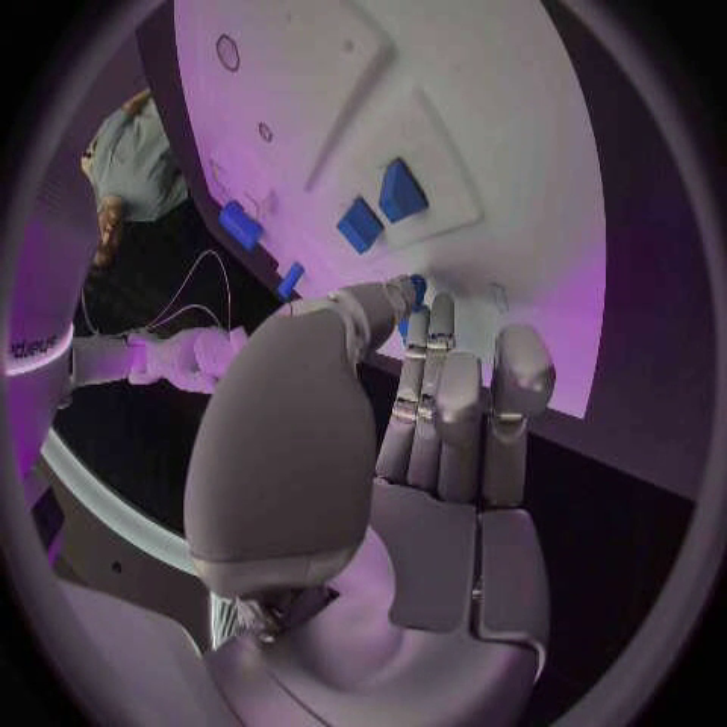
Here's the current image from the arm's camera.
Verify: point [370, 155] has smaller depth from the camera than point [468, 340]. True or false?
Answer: True.
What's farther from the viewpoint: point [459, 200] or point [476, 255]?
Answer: Point [476, 255].
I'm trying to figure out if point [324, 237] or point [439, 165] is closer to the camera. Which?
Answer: Point [439, 165].
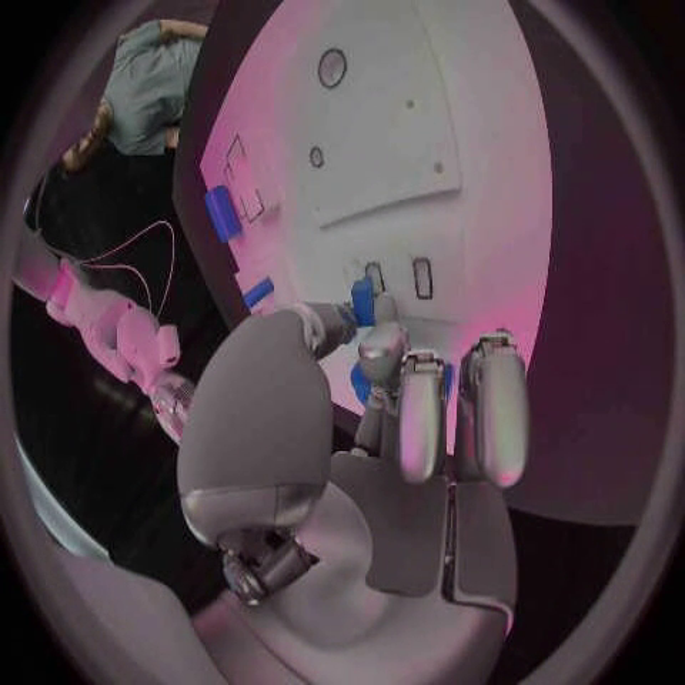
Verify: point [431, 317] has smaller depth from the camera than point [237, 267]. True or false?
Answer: True.
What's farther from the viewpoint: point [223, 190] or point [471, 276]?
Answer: Point [223, 190].
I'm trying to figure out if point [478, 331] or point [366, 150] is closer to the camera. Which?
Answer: Point [366, 150].
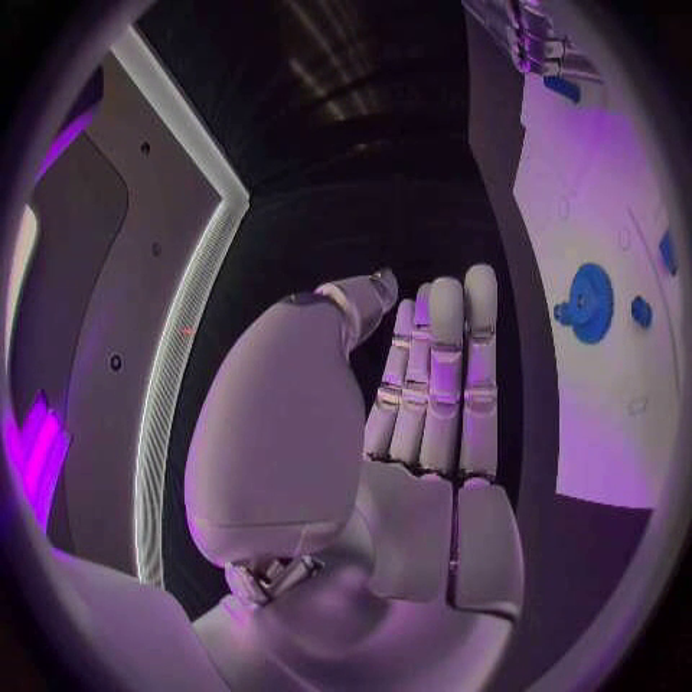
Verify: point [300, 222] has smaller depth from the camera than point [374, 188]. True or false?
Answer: False.
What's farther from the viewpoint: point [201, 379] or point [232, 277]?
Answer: Point [232, 277].
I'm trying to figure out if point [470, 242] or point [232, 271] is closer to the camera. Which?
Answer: Point [470, 242].
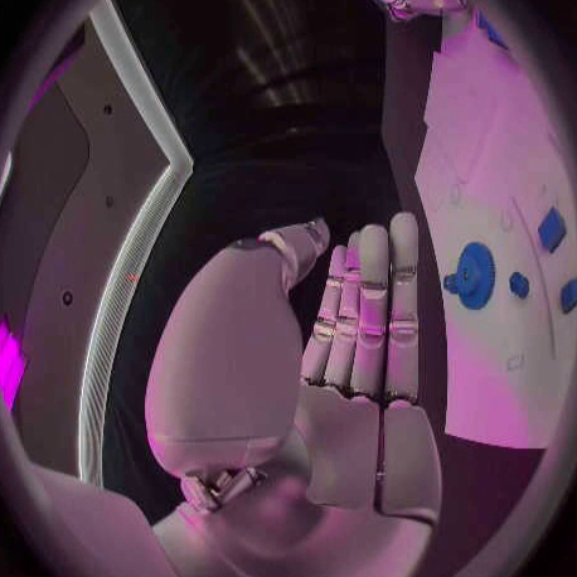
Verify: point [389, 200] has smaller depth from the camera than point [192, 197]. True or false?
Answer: True.
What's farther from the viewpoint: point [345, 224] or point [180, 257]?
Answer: Point [180, 257].
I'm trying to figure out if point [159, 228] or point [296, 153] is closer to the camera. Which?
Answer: Point [296, 153].
